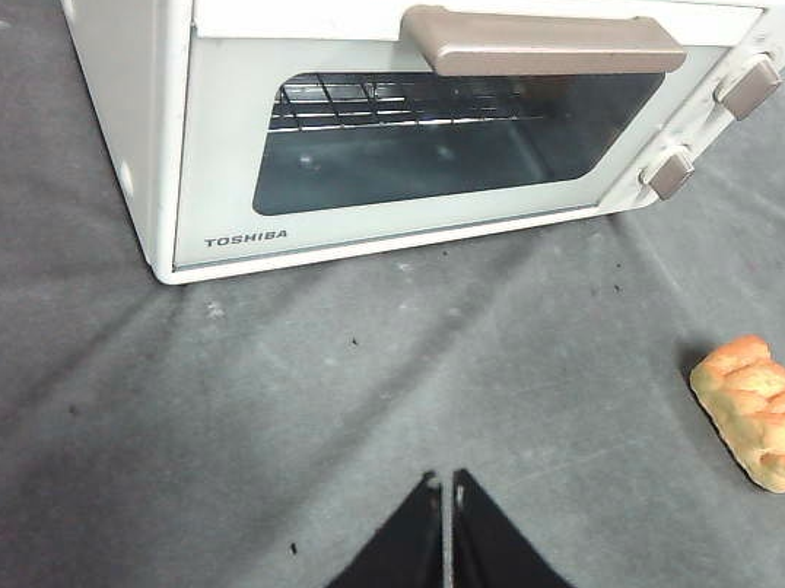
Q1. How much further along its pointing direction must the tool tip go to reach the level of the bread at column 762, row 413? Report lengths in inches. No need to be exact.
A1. Moving straight along its axis, the tool tip reaches the level of the bread at column 762, row 413 after 10 in.

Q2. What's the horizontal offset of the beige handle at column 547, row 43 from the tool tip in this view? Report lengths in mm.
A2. Lining my fingers up with the beige handle at column 547, row 43 takes a sideways move of 39 mm to the right.

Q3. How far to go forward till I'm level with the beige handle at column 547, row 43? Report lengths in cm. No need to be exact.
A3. The remaining forward travel before the fingers are even with the beige handle at column 547, row 43 is 17 cm.

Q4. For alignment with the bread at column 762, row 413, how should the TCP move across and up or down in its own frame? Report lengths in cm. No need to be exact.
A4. The sideways and vertical offset from the gripper's axis to the bread at column 762, row 413 is 20 cm to the right and 13 cm down.

